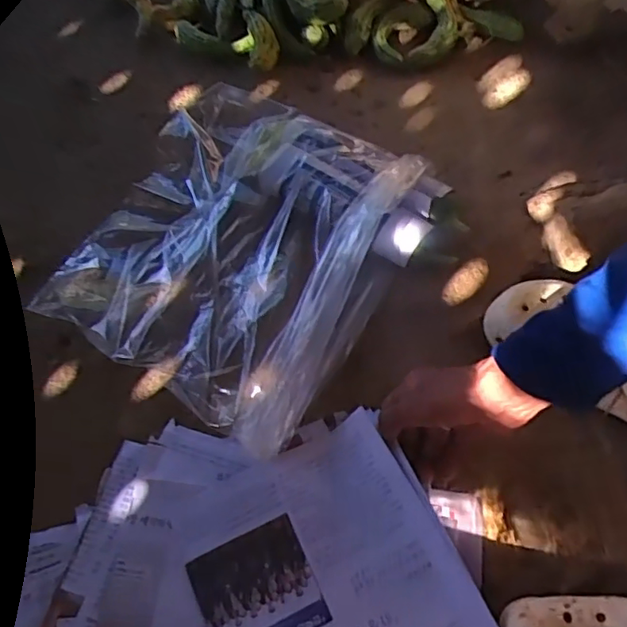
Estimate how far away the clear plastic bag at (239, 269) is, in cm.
61.2
